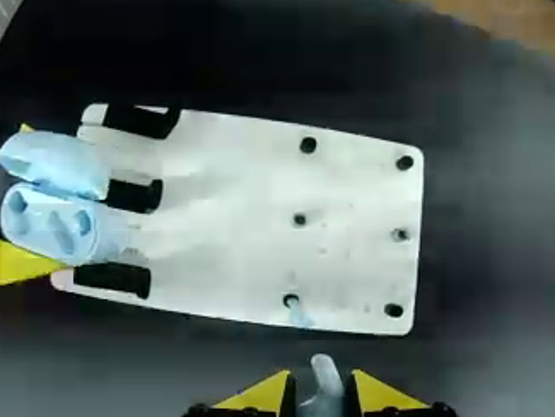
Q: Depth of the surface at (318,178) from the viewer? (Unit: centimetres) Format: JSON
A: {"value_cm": 28}
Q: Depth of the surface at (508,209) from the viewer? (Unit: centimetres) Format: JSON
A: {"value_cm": 30}
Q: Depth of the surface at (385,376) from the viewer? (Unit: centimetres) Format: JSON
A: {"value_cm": 26}
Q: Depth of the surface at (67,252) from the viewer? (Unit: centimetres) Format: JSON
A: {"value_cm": 11}
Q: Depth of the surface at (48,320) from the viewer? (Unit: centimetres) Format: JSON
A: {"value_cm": 25}
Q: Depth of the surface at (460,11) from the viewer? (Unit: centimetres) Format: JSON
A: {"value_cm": 127}
